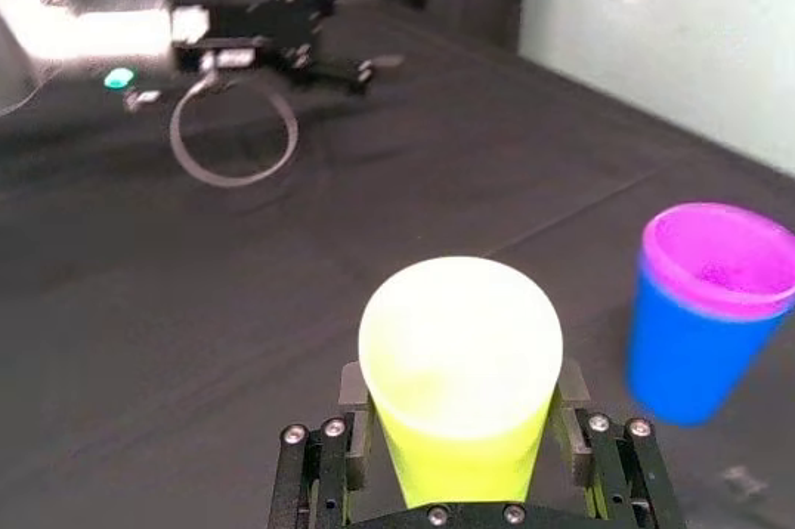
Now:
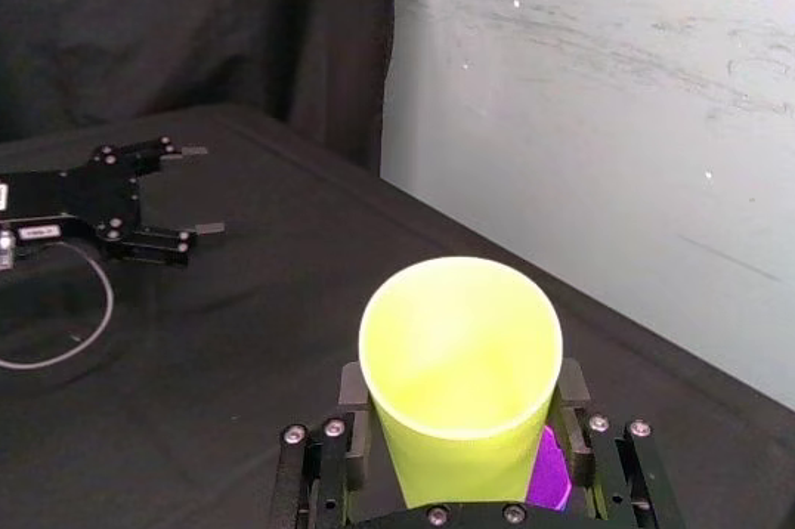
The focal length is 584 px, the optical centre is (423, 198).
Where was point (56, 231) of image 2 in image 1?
[251, 55]
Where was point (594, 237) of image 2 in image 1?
[752, 131]
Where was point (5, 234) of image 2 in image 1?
[208, 55]
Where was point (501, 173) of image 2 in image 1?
[647, 67]
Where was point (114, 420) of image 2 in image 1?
[299, 239]
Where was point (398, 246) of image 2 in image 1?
[553, 113]
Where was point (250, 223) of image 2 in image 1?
[402, 92]
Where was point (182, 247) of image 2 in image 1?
[363, 76]
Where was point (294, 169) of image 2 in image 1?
[439, 49]
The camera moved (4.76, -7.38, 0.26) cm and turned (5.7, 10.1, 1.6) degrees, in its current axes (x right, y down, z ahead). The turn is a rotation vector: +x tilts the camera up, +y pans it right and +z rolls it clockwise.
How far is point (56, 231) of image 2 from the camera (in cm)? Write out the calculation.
Same point in image 1: (251, 55)
Lens distortion: small
Corrected for the turn = (251, 55) rotated by (-5.7, -10.1, -1.6) degrees = (133, 114)
Disparity in y = 114 - 231 = -117 px
Pixels from centre = 114 - 198 = -84 px
Depth = (focal length · move down - pixels from centre · move ahead) / disparity = (584 · (-7.38) - (-84) · 0.26) / (-117) = (-4309.92 - (-21.84)) / (-117) = -4288.08 / (-117) = 36.7 cm
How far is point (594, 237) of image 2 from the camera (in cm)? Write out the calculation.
Same point in image 1: (752, 131)
Lens distortion: small
Corrected for the turn = (752, 131) rotated by (-5.7, -10.1, -1.6) degrees = (625, 185)
Disparity in y = 185 - 237 = -52 px
Pixels from centre = 185 - 198 = -13 px
Depth = (focal length · move down - pixels from centre · move ahead) / disparity = (584 · (-7.38) - (-13) · 0.26) / (-52) = (-4309.92 - (-3.38)) / (-52) = -4306.54 / (-52) = 82.8 cm
